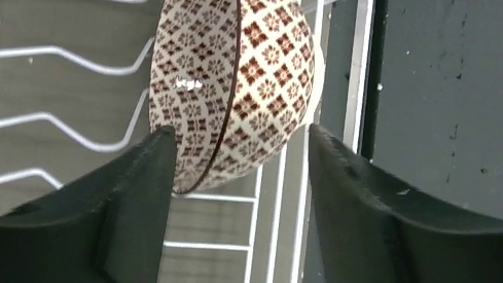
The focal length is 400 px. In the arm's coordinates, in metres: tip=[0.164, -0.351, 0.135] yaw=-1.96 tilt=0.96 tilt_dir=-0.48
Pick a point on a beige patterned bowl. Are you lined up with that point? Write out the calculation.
Beige patterned bowl: at (240, 119)
Where the gripper would land if lowered vertically: (240, 135)
Error right in the picture ≈ -0.001 m
Error up in the picture ≈ 0.006 m
Picture right, in the arm's axes = (cos(yaw), sin(yaw)) = (cos(-1.96), sin(-1.96)) = (-0.379, -0.925)
Picture up, in the arm's axes = (-sin(yaw), cos(yaw)) = (0.925, -0.379)
Move = error right × picture right + error up × picture up = -0.001 × (-0.379, -0.925) + 0.006 × (0.925, -0.379) = (0.006, -0.001) m
New position = tip + move = (0.164, -0.351) + (0.006, -0.001) = (0.170, -0.352) m
Distance to move = √(0.006² + (-0.001)²) = 0.006 m
Lined up (within 0.02 m)? 0.006 < 0.02, so yes
